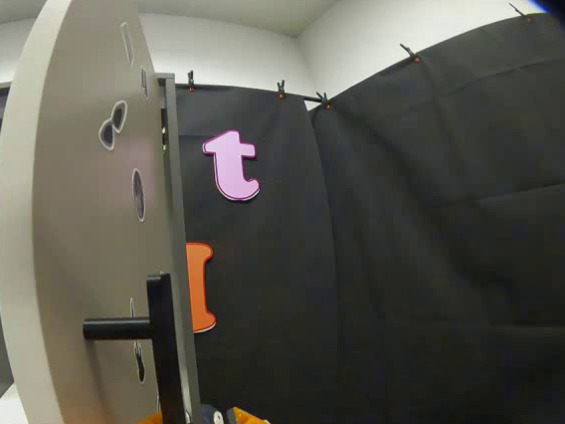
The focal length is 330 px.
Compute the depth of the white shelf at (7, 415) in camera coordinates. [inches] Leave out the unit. 11
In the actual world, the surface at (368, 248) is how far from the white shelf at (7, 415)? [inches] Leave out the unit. 46
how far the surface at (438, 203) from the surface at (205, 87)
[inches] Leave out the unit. 39
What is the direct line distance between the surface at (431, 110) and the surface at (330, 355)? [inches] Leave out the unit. 43
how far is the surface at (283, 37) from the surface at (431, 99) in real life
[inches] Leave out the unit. 49
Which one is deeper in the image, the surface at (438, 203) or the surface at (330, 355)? surface at (330, 355)
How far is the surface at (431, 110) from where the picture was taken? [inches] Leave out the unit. 38
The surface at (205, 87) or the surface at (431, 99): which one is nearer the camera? surface at (431, 99)
